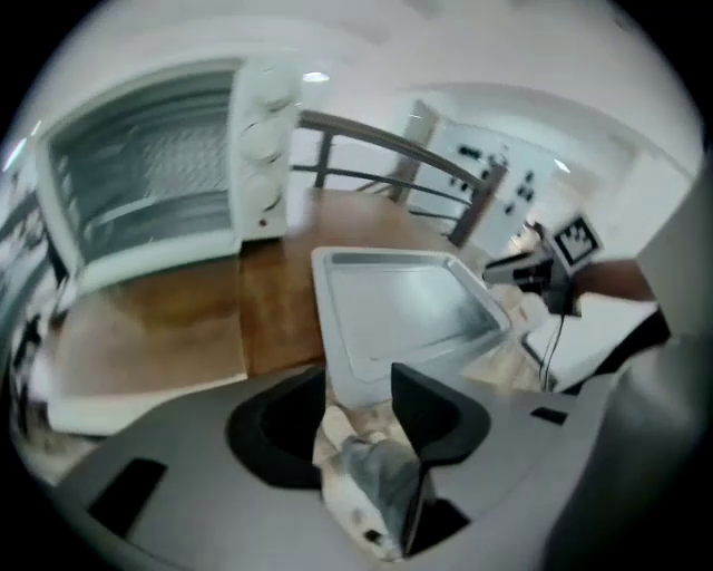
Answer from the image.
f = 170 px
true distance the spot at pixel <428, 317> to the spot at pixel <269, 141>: 0.30m
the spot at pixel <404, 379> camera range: 0.08m
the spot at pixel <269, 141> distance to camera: 0.14m
